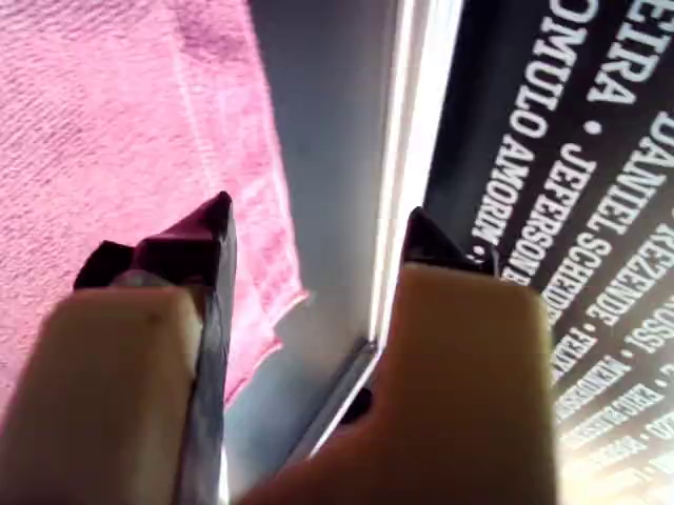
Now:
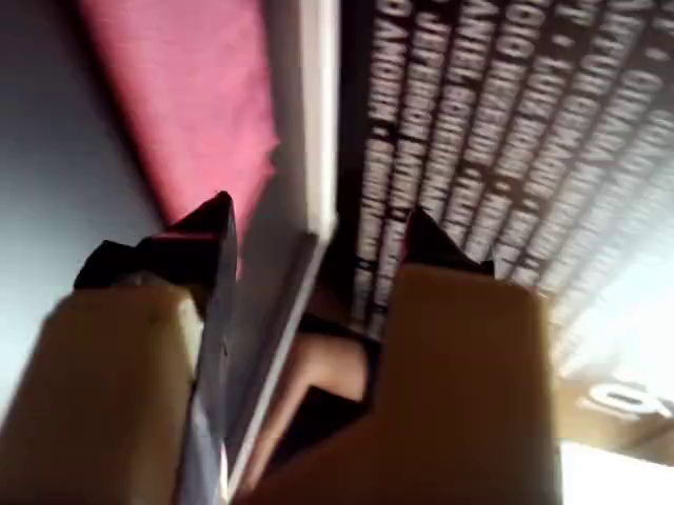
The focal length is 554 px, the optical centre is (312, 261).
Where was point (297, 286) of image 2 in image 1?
[334, 406]
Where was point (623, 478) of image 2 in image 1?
out of view
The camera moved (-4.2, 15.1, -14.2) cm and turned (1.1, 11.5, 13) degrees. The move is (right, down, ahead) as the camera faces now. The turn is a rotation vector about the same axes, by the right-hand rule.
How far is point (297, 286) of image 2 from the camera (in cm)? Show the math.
Match in image 1: (334, 406)
Lens distortion: small
Without the rotation = (334, 406) rotated by (-1.1, -11.5, -13) degrees = (257, 422)
Shift in y = 422 - 286 = 136 px
Pixels from centre = 422 - 261 = 161 px
Depth = (focal length × move down - pixels from centre × move ahead) / shift = (554 × 15.1 - 161 × (-14.2)) / 136 = (8365.4 - (-2286.2)) / 136 = 10651.6 / 136 = 78.3 cm
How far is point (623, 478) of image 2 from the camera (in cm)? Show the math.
Match in image 1: out of view, so can't triangulate
Depth by eye ≈ 140.6 cm
